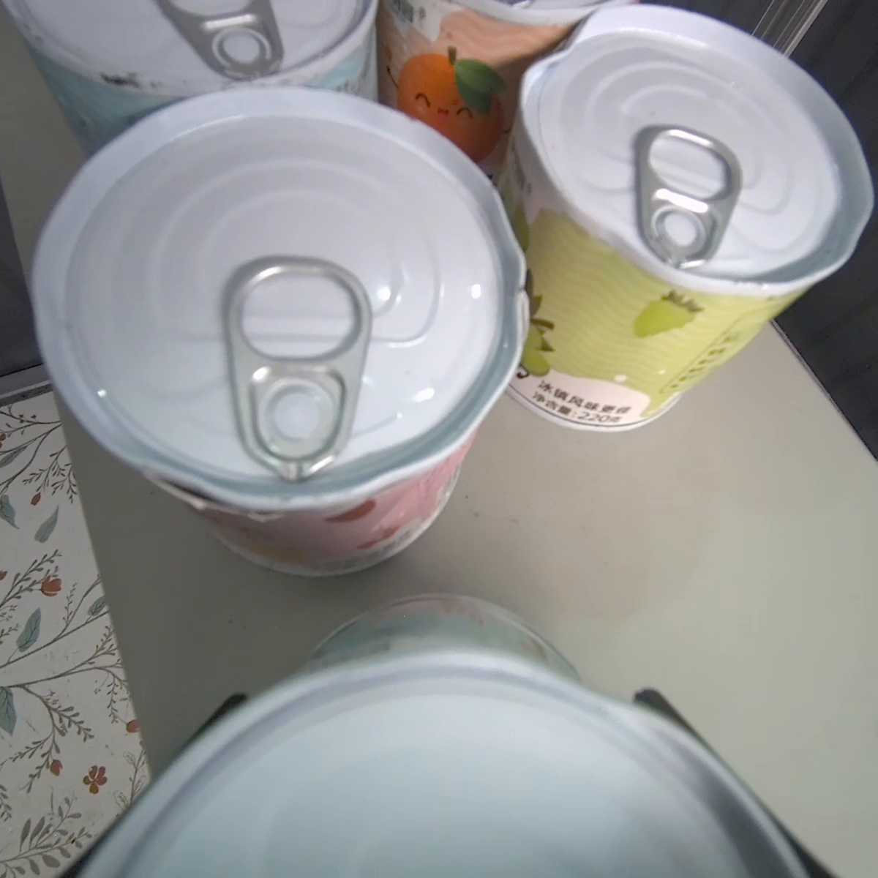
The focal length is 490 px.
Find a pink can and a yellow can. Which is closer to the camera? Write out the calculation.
Pink can: pixel (280, 303), depth ≈ 7.7 cm
Yellow can: pixel (685, 184), depth ≈ 9.9 cm
Depths: 7.7 < 9.9
Closer to the camera: pink can
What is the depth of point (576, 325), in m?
0.110
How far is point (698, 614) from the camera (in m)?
0.129
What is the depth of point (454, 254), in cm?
8.5
